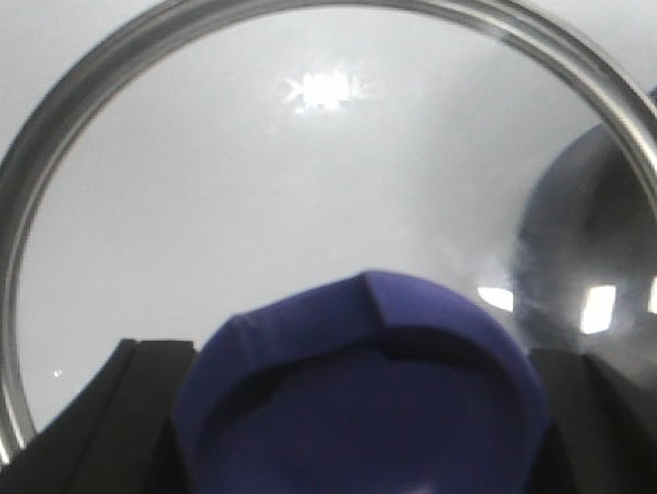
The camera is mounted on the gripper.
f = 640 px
Give an estimate of the distance between pixel (94, 287) and pixel (588, 79). Give it in centimeters. Roughly is fine. Format: JSON
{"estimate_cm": 24}
What distance separates the lid seen at (333, 205) from pixel (610, 379), in centimeters? Roughly is fine. Format: JSON
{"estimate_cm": 22}
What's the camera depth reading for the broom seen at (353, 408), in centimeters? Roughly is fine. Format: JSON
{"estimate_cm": null}
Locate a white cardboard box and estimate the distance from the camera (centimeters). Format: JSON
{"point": null, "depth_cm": null}
